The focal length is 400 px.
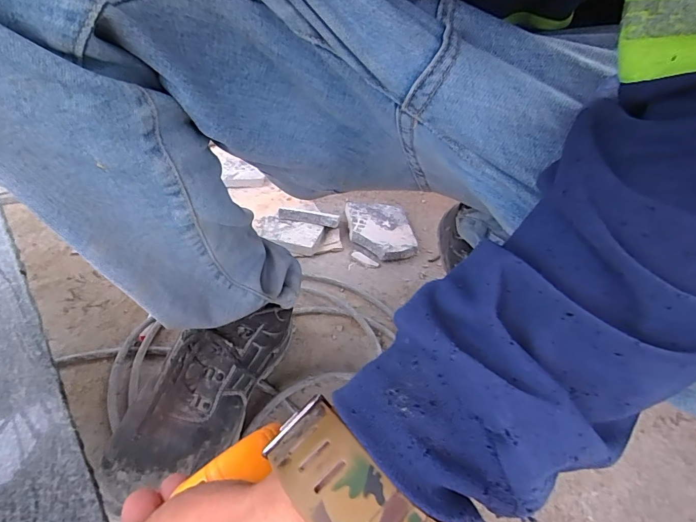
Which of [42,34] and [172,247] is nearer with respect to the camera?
[42,34]

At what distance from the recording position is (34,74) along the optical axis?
15.5 centimetres

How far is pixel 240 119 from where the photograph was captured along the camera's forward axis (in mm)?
236

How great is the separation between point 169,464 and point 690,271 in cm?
36.4

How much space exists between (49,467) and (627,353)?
253 millimetres

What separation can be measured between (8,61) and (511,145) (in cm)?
22.1

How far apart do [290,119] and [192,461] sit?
29.4 cm

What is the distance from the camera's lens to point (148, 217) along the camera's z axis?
24.5cm

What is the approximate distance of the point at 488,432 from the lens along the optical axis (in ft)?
0.400

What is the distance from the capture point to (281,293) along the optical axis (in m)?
0.395

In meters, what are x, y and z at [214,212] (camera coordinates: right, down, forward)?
(-0.092, -0.034, 0.271)

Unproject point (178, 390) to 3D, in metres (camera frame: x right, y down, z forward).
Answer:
(-0.160, 0.122, 0.373)

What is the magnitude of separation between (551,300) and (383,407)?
0.061 meters

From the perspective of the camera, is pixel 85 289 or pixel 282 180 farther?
pixel 85 289

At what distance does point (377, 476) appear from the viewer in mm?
119

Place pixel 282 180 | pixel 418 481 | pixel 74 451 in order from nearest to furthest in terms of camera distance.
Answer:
pixel 418 481, pixel 74 451, pixel 282 180

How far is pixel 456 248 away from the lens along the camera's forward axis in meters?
0.500

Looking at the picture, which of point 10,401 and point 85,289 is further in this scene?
point 85,289

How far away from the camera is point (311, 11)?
0.191 metres

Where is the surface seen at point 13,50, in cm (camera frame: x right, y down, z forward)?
(-12.5, -7.9, 14.4)

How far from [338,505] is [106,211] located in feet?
0.683

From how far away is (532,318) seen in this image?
0.415 ft

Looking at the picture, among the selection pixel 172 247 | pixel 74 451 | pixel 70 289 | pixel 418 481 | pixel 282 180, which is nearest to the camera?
pixel 418 481
